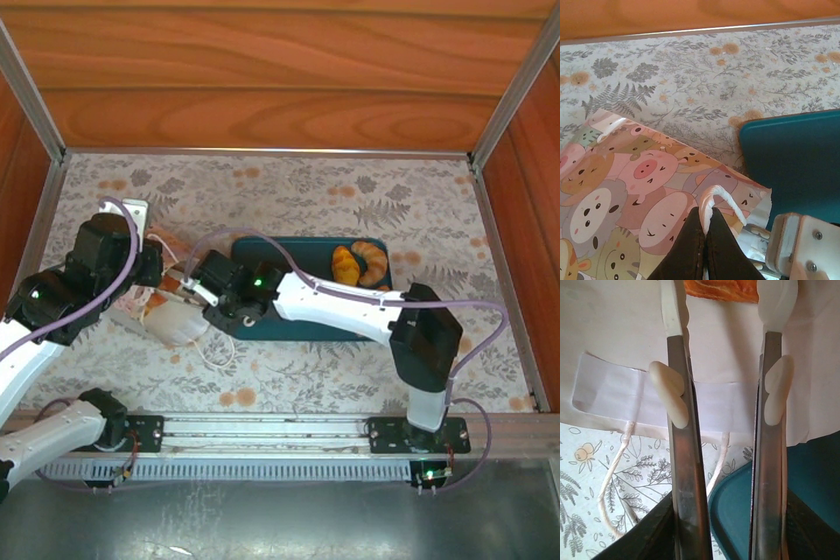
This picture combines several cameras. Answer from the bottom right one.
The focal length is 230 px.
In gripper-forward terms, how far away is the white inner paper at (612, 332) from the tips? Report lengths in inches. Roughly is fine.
5 inches.
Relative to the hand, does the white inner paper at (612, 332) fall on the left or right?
Left.
